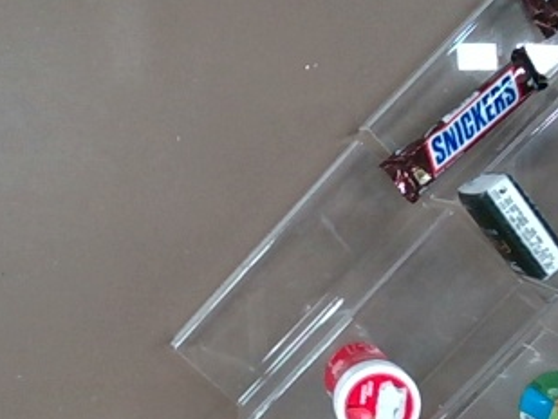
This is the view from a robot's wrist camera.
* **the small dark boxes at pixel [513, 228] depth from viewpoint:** 44.1cm
